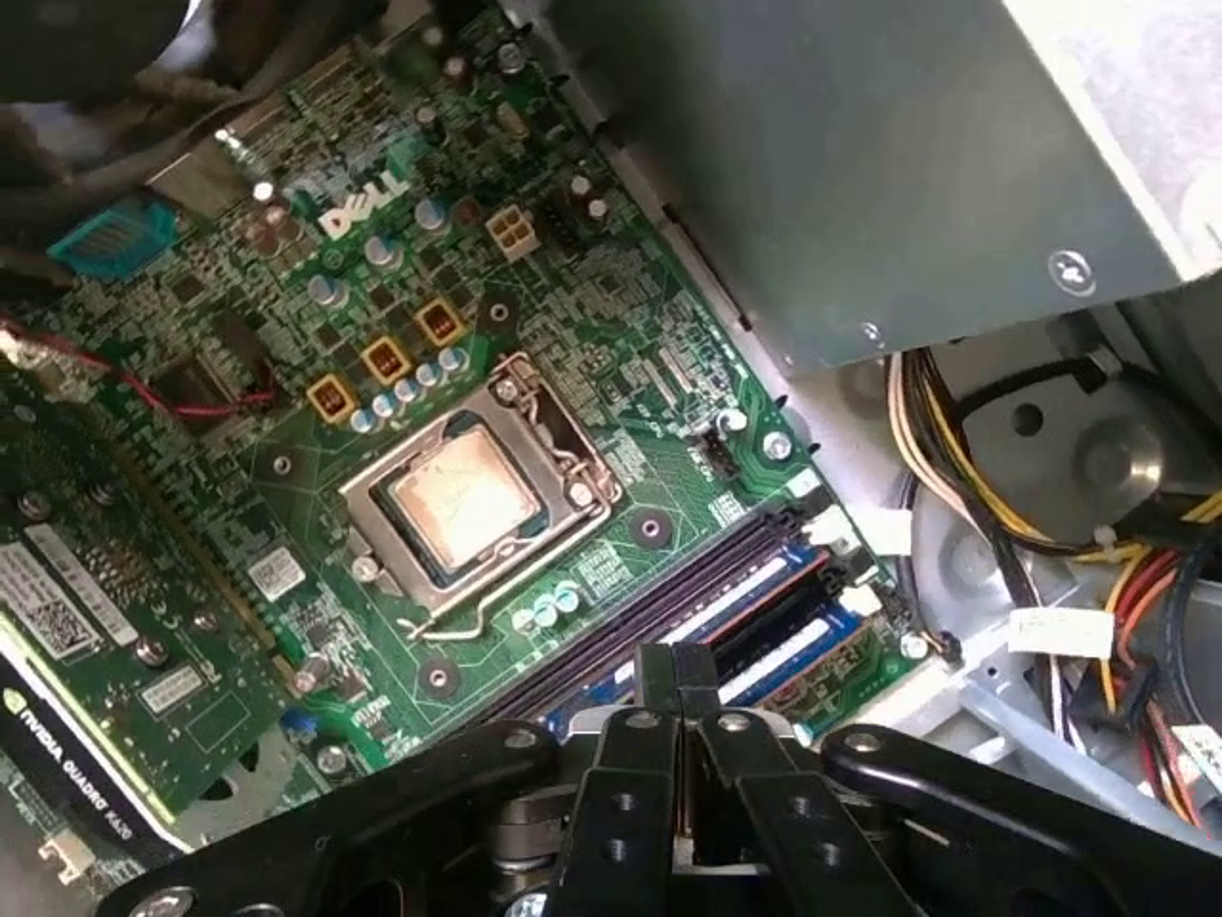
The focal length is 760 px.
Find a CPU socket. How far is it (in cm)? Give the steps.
Location: (489, 491)
Endpoints: (385, 572), (577, 422)
Span in the image = √((577 − 385)² + (572 − 422)²) = 244 px
Physical span ≈ 6.9 cm
Depth = focal length × physical span / span in the image = 760 × 6.9 / 244 = 21.5 cm
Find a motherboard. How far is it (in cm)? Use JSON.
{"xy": [354, 472], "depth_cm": 21.1}
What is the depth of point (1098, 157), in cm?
7.6
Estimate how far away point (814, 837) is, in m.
0.08
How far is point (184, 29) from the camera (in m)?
0.13
